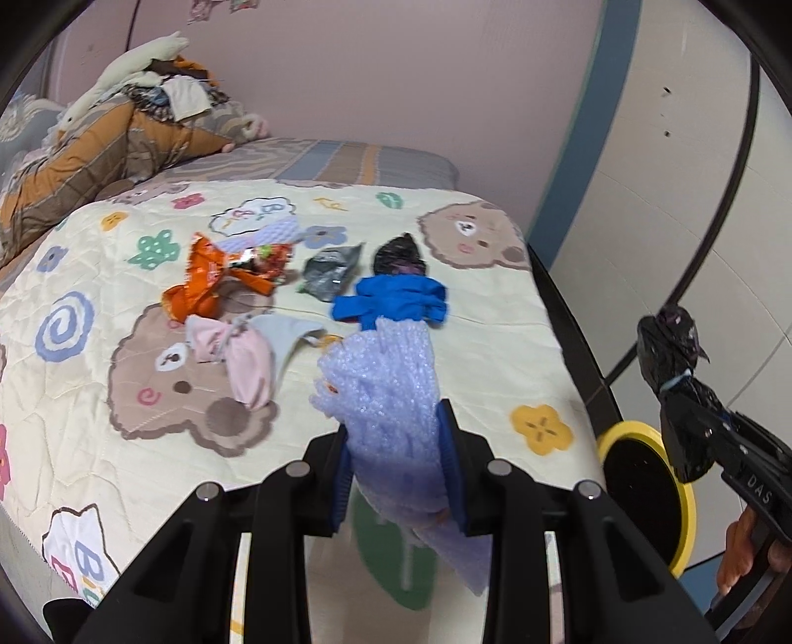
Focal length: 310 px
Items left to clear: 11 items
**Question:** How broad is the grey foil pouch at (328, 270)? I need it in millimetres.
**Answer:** 53 mm.

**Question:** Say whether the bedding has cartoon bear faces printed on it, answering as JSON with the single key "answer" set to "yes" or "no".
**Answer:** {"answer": "yes"}

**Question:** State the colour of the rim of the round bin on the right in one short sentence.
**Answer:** The rim of the bin is yellow.

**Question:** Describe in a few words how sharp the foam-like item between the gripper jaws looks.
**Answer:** Slightly soft and blurry

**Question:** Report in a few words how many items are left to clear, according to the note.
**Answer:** 11 items left

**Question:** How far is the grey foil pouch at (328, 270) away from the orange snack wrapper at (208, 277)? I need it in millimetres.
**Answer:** 135 mm.

